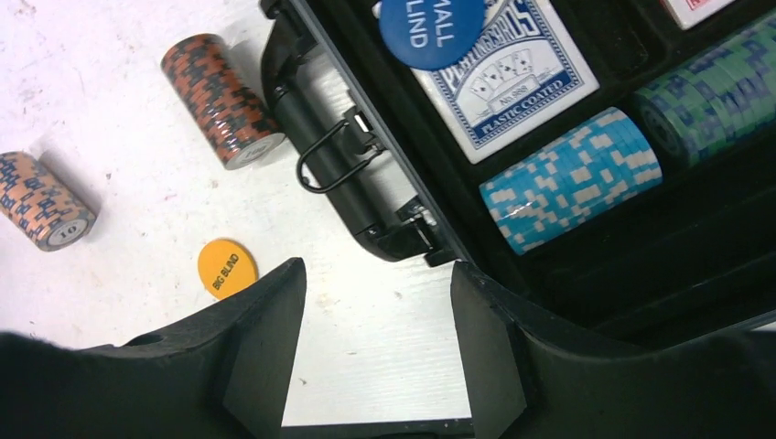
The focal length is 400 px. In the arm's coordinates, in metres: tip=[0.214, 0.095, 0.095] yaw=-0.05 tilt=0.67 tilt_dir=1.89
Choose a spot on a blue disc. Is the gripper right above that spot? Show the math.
Blue disc: at (429, 27)
Spot straight below the gripper: (409, 228)
Offset right in the picture ≈ 0.007 m
Offset up in the picture ≈ 0.095 m
Picture right, in the arm's axes = (cos(yaw), sin(yaw)) = (cos(-0.05), sin(-0.05)) = (0.999, -0.050)
Picture up, in the arm's axes = (-sin(yaw), cos(yaw)) = (0.050, 0.999)
Move = offset right × picture right + offset up × picture up = 0.007 × (0.999, -0.050) + 0.095 × (0.050, 0.999) = (0.012, 0.095) m
Target = tip + move = (0.214, 0.095) + (0.012, 0.095) = (0.226, 0.190) m
Distance to move = √(0.012² + 0.095²) = 0.096 m
Lined up (within 0.02 m)? 0.096 ≥ 0.02, so no
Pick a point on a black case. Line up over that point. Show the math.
Black case: at (655, 276)
Spot straight below the gripper: (409, 228)
Offset right in the picture ≈ 0.119 m
Offset up in the picture ≈ -0.020 m
Picture right, in the arm's axes = (cos(yaw), sin(yaw)) = (cos(-0.05), sin(-0.05)) = (0.999, -0.050)
Picture up, in the arm's axes = (-sin(yaw), cos(yaw)) = (0.050, 0.999)
Move = offset right × picture right + offset up × picture up = 0.119 × (0.999, -0.050) + (-0.020) × (0.050, 0.999) = (0.118, -0.026) m
Target = tip + move = (0.214, 0.095) + (0.118, -0.026) = (0.332, 0.069) m
Distance to move = √(0.118² + (-0.026)²) = 0.121 m
Lined up before the move (within 0.02 m)? 0.121 ≥ 0.02, so no
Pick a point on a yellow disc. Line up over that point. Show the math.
Yellow disc: at (224, 264)
Spot straight below the gripper: (409, 228)
Offset right in the picture ≈ -0.142 m
Offset up in the picture ≈ -0.047 m
Picture right, in the arm's axes = (cos(yaw), sin(yaw)) = (cos(-0.05), sin(-0.05)) = (0.999, -0.050)
Picture up, in the arm's axes = (-sin(yaw), cos(yaw)) = (0.050, 0.999)
Move = offset right × picture right + offset up × picture up = -0.142 × (0.999, -0.050) + (-0.047) × (0.050, 0.999) = (-0.144, -0.040) m
Target = tip + move = (0.214, 0.095) + (-0.144, -0.040) = (0.070, 0.055) m
Distance to move = √((-0.144)² + (-0.040)²) = 0.149 m
Lined up before the move (within 0.02 m)? 0.149 ≥ 0.02, so no
